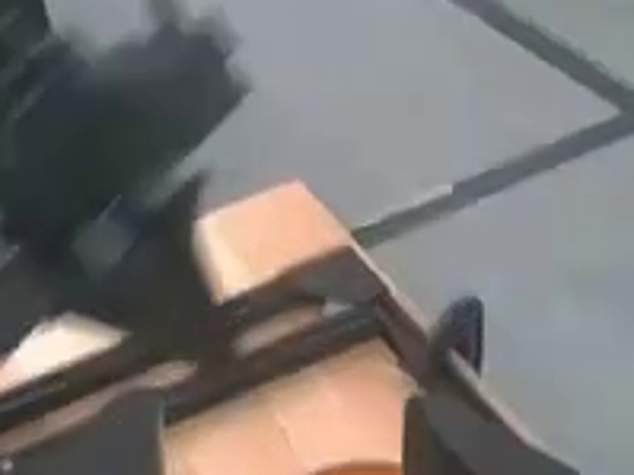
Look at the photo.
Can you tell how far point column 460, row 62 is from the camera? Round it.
279 cm, roughly.

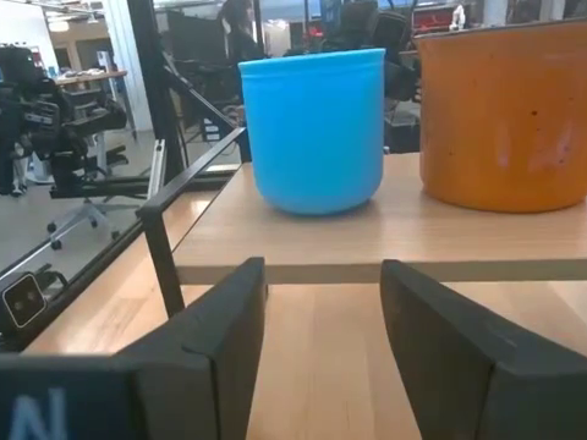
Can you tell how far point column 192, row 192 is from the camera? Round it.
80 cm, roughly.

